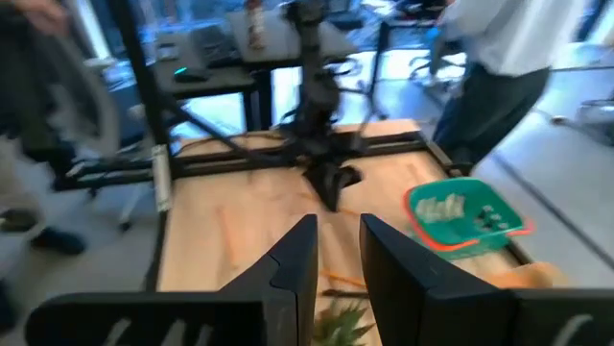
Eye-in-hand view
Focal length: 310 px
Query: Find the distance between pixel x=411, y=180 and the camera.
Result: 0.9 m
Query: Find the distance between pixel x=370, y=328 and the camera.
Result: 0.5 m
Query: Find the distance between pixel x=588, y=126 and the camera.
Result: 2.9 m
Query: Find the distance between pixel x=579, y=86 and the camera.
Result: 3.5 m
Query: Find the distance between pixel x=426, y=69 and the camera.
Result: 3.7 m
Query: Find the distance between pixel x=235, y=179 and the camera.
Result: 0.8 m
